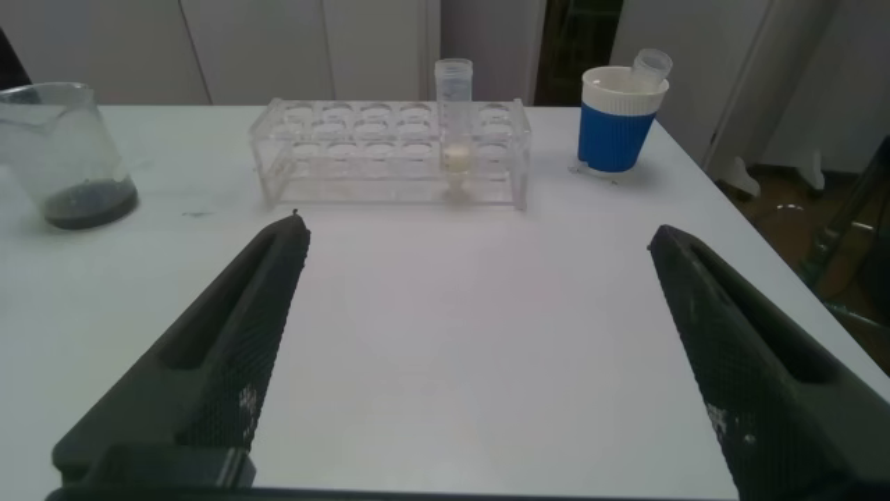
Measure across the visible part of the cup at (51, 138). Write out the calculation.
Physical span ≈ 12.0 cm
Edges: (29, 87), (90, 226)
Span in the image = sqrt((90 - 29)^2 + (226 - 87)^2) = 152 px
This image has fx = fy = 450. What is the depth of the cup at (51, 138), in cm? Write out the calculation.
Distance = focal length * physical span / span in the image = 450 * 12.0 / 152 = 35.5 cm
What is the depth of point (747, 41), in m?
1.326
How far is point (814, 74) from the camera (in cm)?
158.1
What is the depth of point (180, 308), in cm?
32.0
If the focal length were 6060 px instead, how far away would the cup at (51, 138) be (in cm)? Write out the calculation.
Distance = focal length * physical span / span in the image = 6060 * 12.0 / 152 = 478.4 cm
